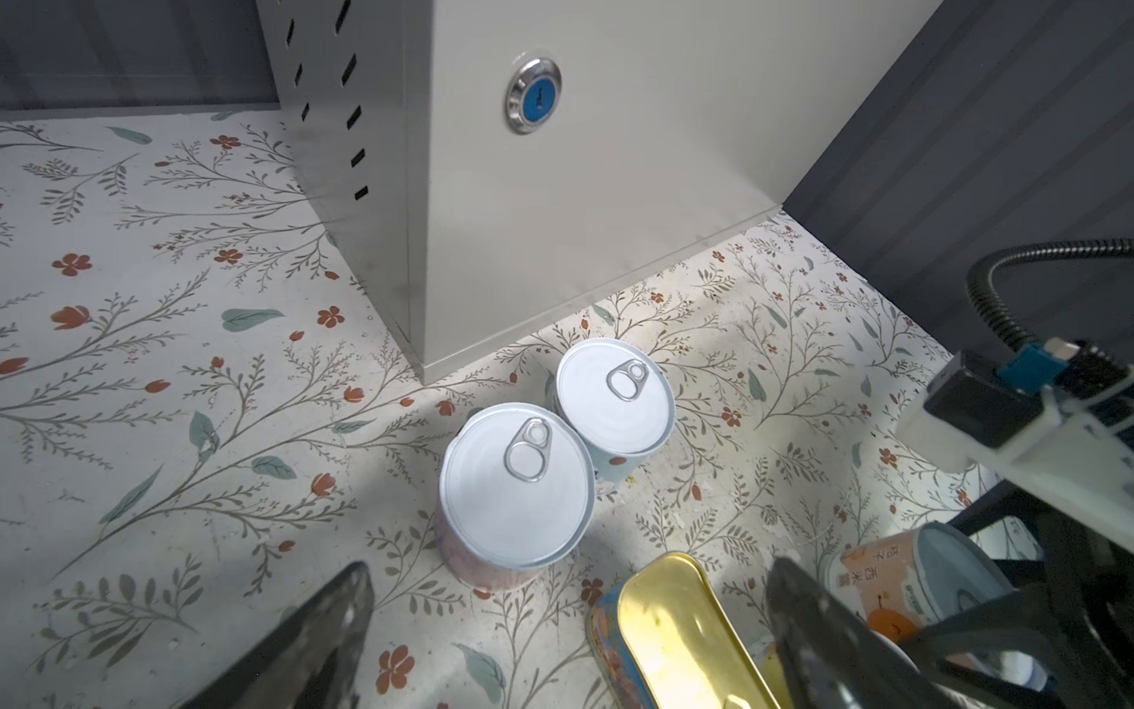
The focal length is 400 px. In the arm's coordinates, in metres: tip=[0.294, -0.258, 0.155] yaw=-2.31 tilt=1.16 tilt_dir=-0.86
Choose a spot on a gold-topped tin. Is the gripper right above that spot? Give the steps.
Gold-topped tin: at (671, 656)
Going straight down, the gripper lands at: (485, 645)
Gap right in the picture ≈ 0.078 m
Gap up in the picture ≈ -0.006 m
Picture right, in the arm's axes = (cos(yaw), sin(yaw)) = (cos(-2.31), sin(-2.31)) = (-0.674, -0.739)
Picture up, in the arm's axes = (-sin(yaw), cos(yaw)) = (0.739, -0.674)
Move = gap right × picture right + gap up × picture up = 0.078 × (-0.674, -0.739) + (-0.006) × (0.739, -0.674) = (-0.057, -0.054) m
Goal = tip + move = (0.294, -0.258) + (-0.057, -0.054) = (0.237, -0.312) m
Length of the move = √((-0.057)² + (-0.054)²) = 0.079 m
Lined up (within 0.02 m)? 0.079 ≥ 0.02, so no
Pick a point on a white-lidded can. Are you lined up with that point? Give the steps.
White-lidded can: at (517, 478)
Going straight down, the gripper lands at: (485, 645)
Gap right in the picture ≈ 0.001 m
Gap up in the picture ≈ 0.057 m
Picture right, in the arm's axes = (cos(yaw), sin(yaw)) = (cos(-2.31), sin(-2.31)) = (-0.674, -0.739)
Picture up, in the arm's axes = (-sin(yaw), cos(yaw)) = (0.739, -0.674)
Move = gap right × picture right + gap up × picture up = 0.001 × (-0.674, -0.739) + 0.057 × (0.739, -0.674) = (0.041, -0.039) m
Goal = tip + move = (0.294, -0.258) + (0.041, -0.039) = (0.335, -0.297) m
Length of the move = √(0.041² + (-0.039)²) = 0.057 m
Lined up (within 0.02 m)? 0.057 ≥ 0.02, so no
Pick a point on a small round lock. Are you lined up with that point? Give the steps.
Small round lock: at (537, 82)
Going straight down, the gripper lands at: (485, 645)
Gap right in the picture ≈ -0.023 m (as if seen from straight overhead; perspective puts the point's pixel right of the landing spot)
Gap up in the picture ≈ 0.154 m
Picture right, in the arm's axes = (cos(yaw), sin(yaw)) = (cos(-2.31), sin(-2.31)) = (-0.674, -0.739)
Picture up, in the arm's axes = (-sin(yaw), cos(yaw)) = (0.739, -0.674)
Move = gap right × picture right + gap up × picture up = -0.023 × (-0.674, -0.739) + 0.154 × (0.739, -0.674) = (0.129, -0.087) m
Goal = tip + move = (0.294, -0.258) + (0.129, -0.087) = (0.423, -0.345) m
Length of the move = √(0.129² + (-0.087)²) = 0.156 m
Lined up (within 0.02 m)? 0.156 ≥ 0.02, so no
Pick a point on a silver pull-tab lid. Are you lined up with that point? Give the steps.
Silver pull-tab lid: at (533, 436)
Going straight down, the gripper lands at: (485, 645)
Gap right in the picture ≈ 0.007 m
Gap up in the picture ≈ 0.078 m
Picture right, in the arm's axes = (cos(yaw), sin(yaw)) = (cos(-2.31), sin(-2.31)) = (-0.674, -0.739)
Picture up, in the arm's axes = (-sin(yaw), cos(yaw)) = (0.739, -0.674)
Move = gap right × picture right + gap up × picture up = 0.007 × (-0.674, -0.739) + 0.078 × (0.739, -0.674) = (0.053, -0.058) m
Goal = tip + move = (0.294, -0.258) + (0.053, -0.058) = (0.347, -0.316) m
Length of the move = √(0.053² + (-0.058)²) = 0.079 m
Lined up (within 0.02 m)? 0.079 ≥ 0.02, so no
